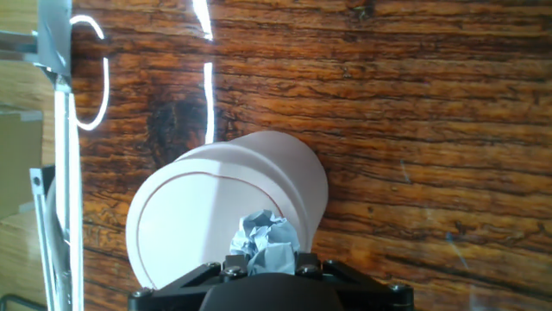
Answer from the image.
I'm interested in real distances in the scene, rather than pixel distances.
the point at (382, 126) distance from the point at (300, 183): 12.8 centimetres
3D dist the point at (185, 191) to the point at (449, 199): 26.0 centimetres
depth order the point at (300, 183) vs the point at (382, 126) - farther: the point at (382, 126)
